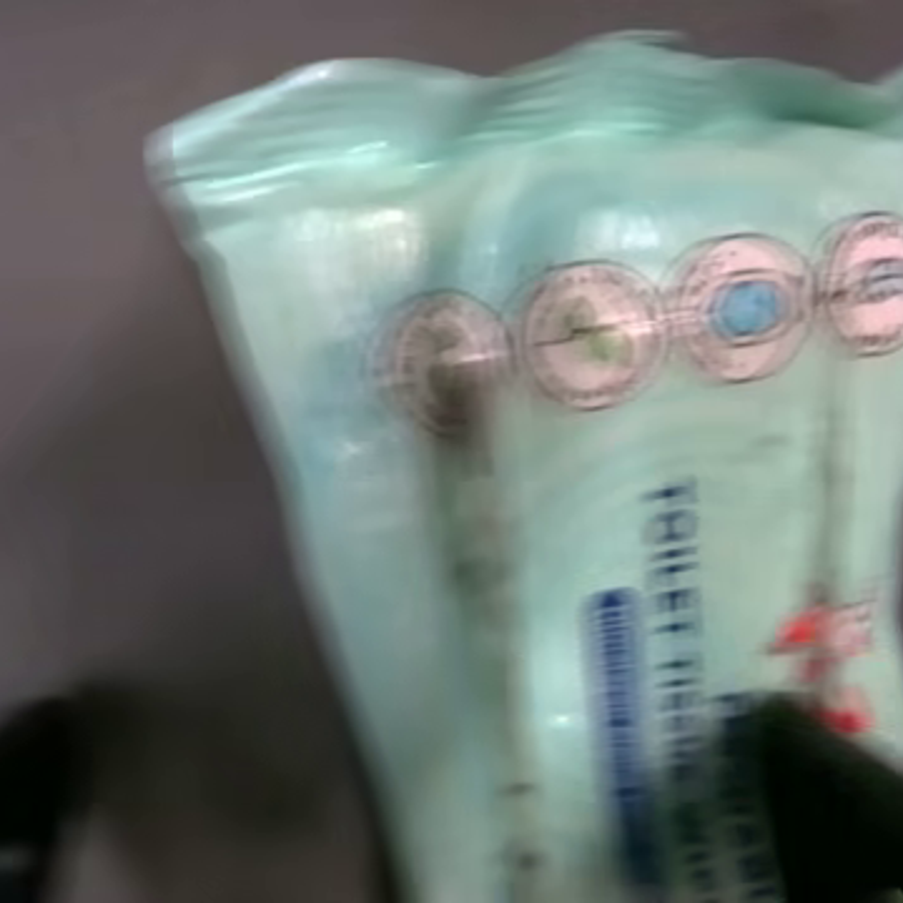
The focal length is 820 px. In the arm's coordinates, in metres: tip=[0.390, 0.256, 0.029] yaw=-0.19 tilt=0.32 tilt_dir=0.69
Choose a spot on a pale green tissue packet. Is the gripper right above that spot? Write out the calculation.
Pale green tissue packet: at (665, 502)
Going straight down, the gripper lands at: (408, 740)
Offset right in the picture ≈ 0.024 m
Offset up in the picture ≈ 0.031 m
Picture right, in the arm's axes = (cos(yaw), sin(yaw)) = (cos(-0.19), sin(-0.19)) = (0.982, -0.189)
Picture up, in the arm's axes = (-sin(yaw), cos(yaw)) = (0.189, 0.982)
Move = offset right × picture right + offset up × picture up = 0.024 × (0.982, -0.189) + 0.031 × (0.189, 0.982) = (0.029, 0.026) m
Target = tip + move = (0.390, 0.256) + (0.029, 0.026) = (0.419, 0.282) m
Length of the move = √(0.029² + 0.026²) = 0.039 m
Lined up (within 0.02 m)? 0.039 ≥ 0.02, so no
